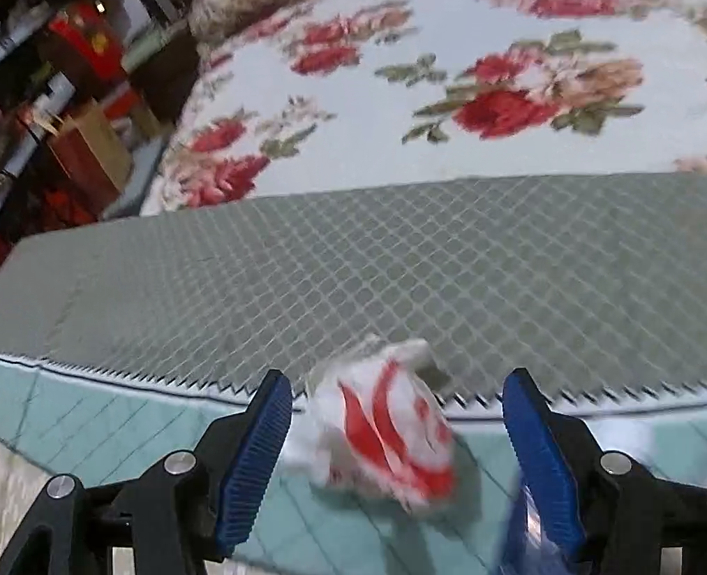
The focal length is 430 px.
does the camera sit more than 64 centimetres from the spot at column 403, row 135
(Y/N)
N
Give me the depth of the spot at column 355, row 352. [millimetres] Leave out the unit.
225
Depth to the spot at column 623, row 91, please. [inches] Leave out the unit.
13.4
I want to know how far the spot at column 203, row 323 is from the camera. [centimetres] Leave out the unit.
27.9
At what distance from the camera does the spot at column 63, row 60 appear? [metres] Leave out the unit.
1.328
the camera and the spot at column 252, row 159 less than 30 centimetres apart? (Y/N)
N
